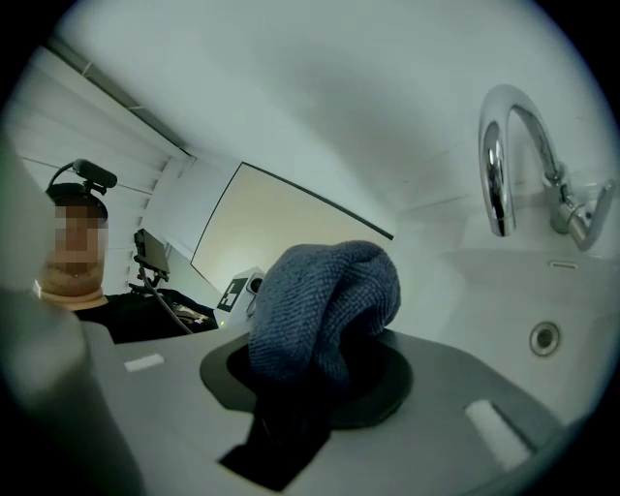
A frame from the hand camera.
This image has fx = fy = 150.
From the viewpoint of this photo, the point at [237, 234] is 39 inches away.
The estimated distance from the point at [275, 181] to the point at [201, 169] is 45 inches.
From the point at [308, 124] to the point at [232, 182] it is 35 inches.
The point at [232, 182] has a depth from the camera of 39 inches.
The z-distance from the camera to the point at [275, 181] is 37 inches.
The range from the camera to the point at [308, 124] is 13 inches.
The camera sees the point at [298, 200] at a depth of 36 inches.
